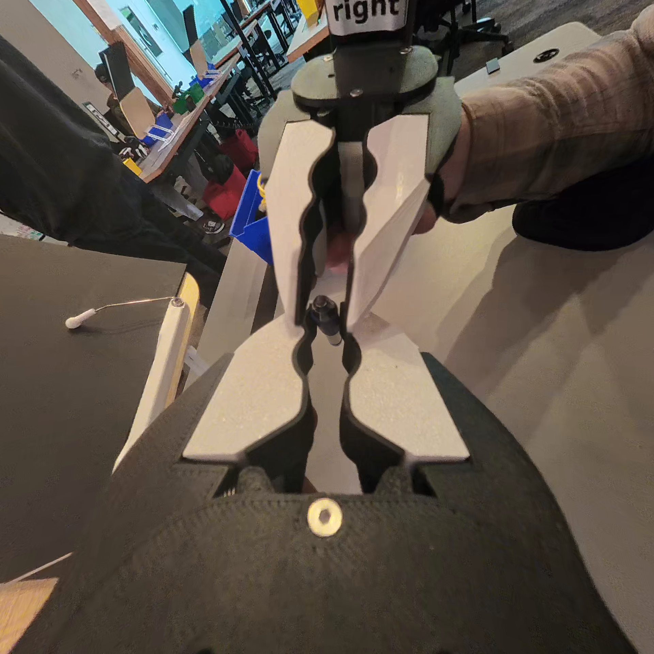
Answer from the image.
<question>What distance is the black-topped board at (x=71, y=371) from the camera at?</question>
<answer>0.233m.</answer>
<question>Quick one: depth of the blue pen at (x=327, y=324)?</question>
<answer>0.116m.</answer>
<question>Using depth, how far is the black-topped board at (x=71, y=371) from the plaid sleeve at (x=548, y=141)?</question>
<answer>0.436m.</answer>
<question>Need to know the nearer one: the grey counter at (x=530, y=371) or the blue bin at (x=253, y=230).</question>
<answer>The grey counter.</answer>
